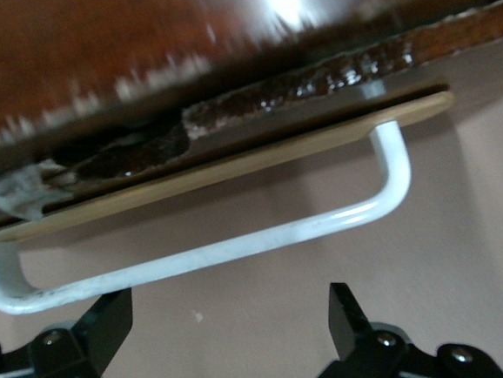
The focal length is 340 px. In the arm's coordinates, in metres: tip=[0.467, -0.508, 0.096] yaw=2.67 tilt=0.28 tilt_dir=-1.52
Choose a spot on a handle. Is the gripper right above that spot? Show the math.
Handle: pixel (7, 286)
Going straight down, the gripper lands at: (257, 270)
Error right in the picture ≈ -0.075 m
Error up in the picture ≈ 0.015 m, after correcting for the viewing angle (in raw pixels, the point is below the landing spot)
Picture right, in the arm's axes = (cos(yaw), sin(yaw)) = (cos(2.67), sin(2.67)) = (-0.891, 0.454)
Picture up, in the arm's axes = (-sin(yaw), cos(yaw)) = (-0.454, -0.891)
Move = error right · picture right + error up · picture up = -0.075 · (-0.891, 0.454) + 0.015 · (-0.454, -0.891) = (0.060, -0.047) m
Target = tip + move = (0.467, -0.508) + (0.060, -0.047) = (0.527, -0.555) m
Length of the move = √(0.060² + (-0.047)²) = 0.076 m
Lined up (within 0.02 m)? 0.076 ≥ 0.02, so no
